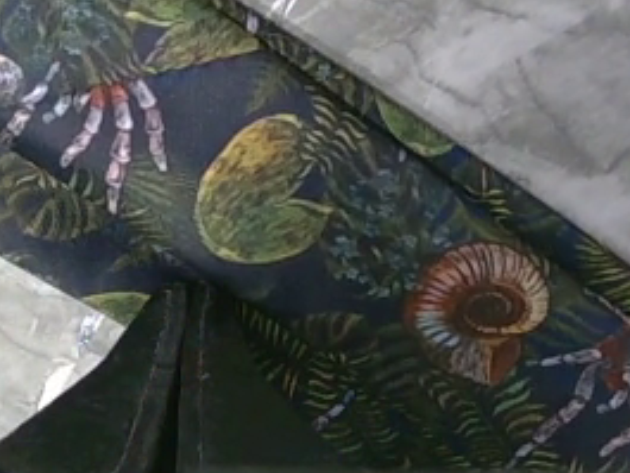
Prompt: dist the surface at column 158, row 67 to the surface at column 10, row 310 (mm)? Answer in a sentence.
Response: Going straight from the surface at column 158, row 67 to the surface at column 10, row 310 covers 50 mm.

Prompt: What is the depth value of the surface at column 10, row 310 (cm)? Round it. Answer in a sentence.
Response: The surface at column 10, row 310 is at a depth of 15 cm.

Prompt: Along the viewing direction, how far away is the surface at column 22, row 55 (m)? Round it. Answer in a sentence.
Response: The surface at column 22, row 55 is at a depth of 0.13 m.

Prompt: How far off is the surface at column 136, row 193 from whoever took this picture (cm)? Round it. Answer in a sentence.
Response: Relative to the camera, the surface at column 136, row 193 sits at a depth of 14 cm.

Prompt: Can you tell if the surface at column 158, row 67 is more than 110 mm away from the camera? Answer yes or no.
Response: yes

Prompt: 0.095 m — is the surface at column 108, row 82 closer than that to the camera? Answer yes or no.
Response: no

